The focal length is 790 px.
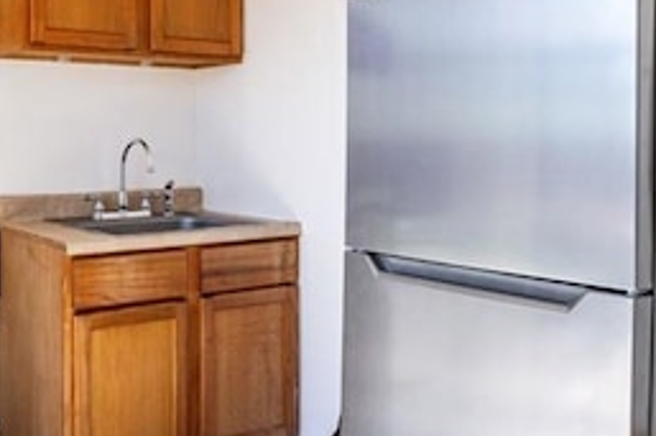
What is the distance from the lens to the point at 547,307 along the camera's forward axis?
1609 millimetres

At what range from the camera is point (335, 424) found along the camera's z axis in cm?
296

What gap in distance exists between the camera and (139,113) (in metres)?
3.28

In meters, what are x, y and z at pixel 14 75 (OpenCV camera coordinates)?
(-1.22, -0.55, 2.89)

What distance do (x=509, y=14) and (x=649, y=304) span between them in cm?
57

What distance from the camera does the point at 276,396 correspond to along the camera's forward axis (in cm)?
305

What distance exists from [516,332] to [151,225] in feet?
5.92

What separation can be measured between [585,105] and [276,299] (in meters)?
1.68

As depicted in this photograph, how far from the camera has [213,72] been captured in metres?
3.36

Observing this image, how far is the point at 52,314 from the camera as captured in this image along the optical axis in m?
2.49

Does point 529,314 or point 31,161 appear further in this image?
point 31,161

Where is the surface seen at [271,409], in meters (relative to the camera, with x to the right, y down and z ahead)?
(-0.23, 0.70, 3.04)

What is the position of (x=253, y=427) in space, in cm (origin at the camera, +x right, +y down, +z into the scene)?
(-29, 76, 299)

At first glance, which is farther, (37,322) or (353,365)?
(37,322)

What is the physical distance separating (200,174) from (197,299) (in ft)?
2.80

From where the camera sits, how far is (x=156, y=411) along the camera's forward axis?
272 cm

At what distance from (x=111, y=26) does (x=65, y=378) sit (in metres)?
1.25

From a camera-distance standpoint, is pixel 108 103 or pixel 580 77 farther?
pixel 108 103

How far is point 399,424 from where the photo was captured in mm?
1854

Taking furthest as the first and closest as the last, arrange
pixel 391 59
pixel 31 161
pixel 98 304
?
pixel 31 161 → pixel 98 304 → pixel 391 59

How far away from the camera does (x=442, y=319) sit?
1.76 m

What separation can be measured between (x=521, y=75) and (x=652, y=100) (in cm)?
22

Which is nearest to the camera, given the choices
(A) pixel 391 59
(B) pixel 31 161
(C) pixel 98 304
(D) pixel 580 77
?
(D) pixel 580 77
